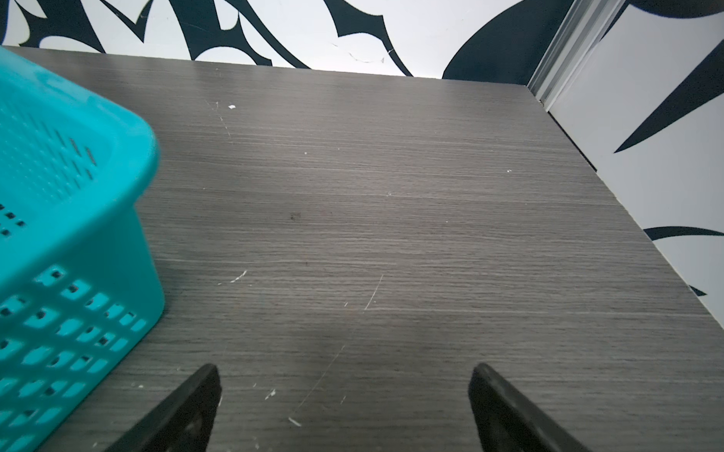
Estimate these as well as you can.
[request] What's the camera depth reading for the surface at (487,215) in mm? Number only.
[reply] 234
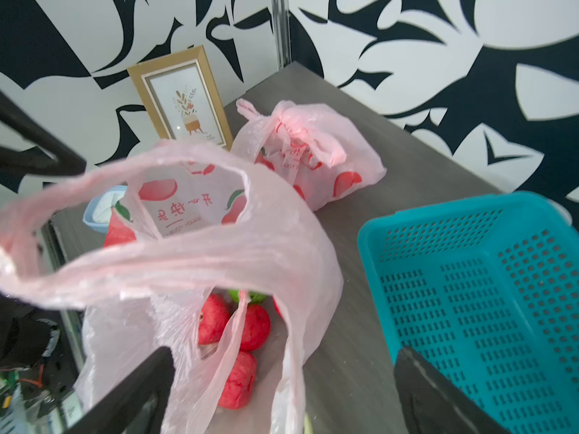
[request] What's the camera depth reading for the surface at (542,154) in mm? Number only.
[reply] 403
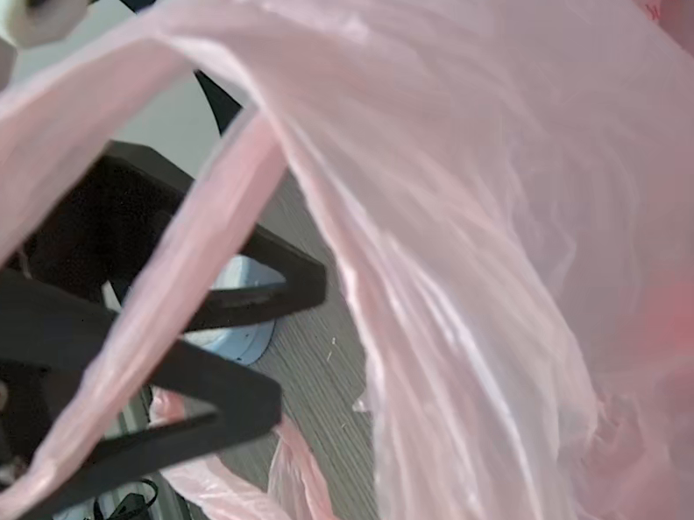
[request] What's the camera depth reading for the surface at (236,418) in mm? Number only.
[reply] 163
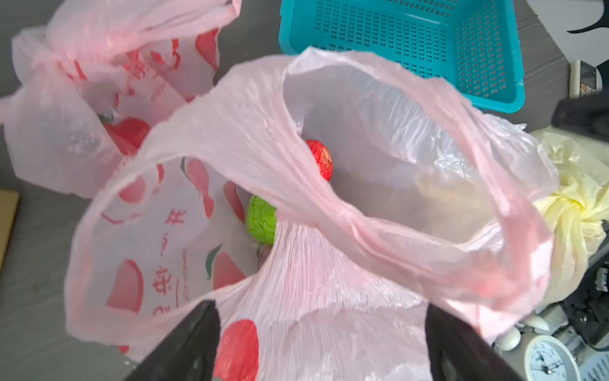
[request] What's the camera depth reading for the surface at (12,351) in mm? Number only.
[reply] 321
